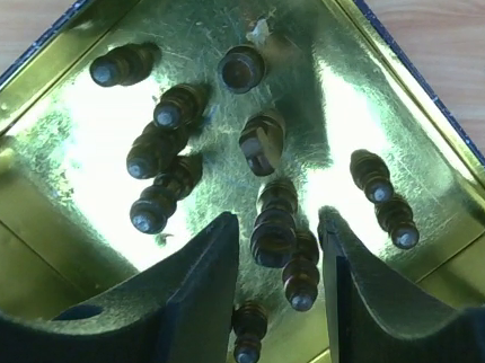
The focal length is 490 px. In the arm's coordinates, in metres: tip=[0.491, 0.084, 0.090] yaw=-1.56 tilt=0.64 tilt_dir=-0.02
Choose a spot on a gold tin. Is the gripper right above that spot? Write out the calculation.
Gold tin: pixel (2, 221)
Where the gripper would land: (282, 172)
Error right in the picture ≈ -0.122 m
Error up in the picture ≈ -0.021 m
Picture right, in the arm's axes = (cos(yaw), sin(yaw)) = (cos(-1.56), sin(-1.56)) = (0.011, -1.000)
Picture up, in the arm's axes = (-sin(yaw), cos(yaw)) = (1.000, 0.011)
Move = error right × picture right + error up × picture up = -0.122 × (0.011, -1.000) + (-0.021) × (1.000, 0.011) = (-0.022, 0.122) m
New position = tip + move = (0.491, 0.084) + (-0.022, 0.122) = (0.469, 0.206) m
Distance to move = √((-0.022)² + 0.122²) = 0.124 m
Lined up (within 0.02 m)? 0.124 ≥ 0.02, so no
